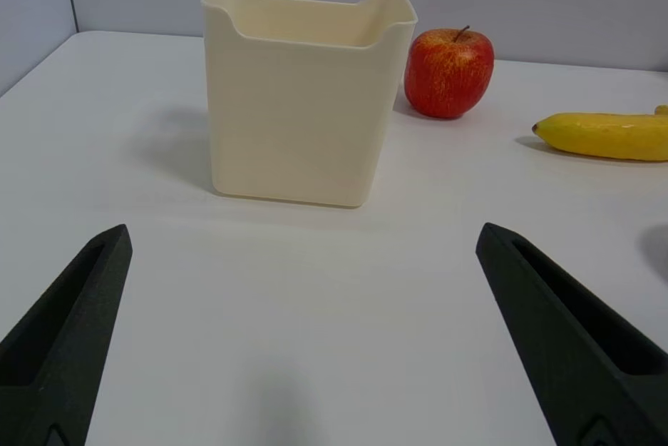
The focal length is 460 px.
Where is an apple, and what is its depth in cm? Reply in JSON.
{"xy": [450, 56], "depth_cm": 40.6}
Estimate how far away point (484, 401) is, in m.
0.212
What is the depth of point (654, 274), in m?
0.288
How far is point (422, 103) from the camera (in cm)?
43.9
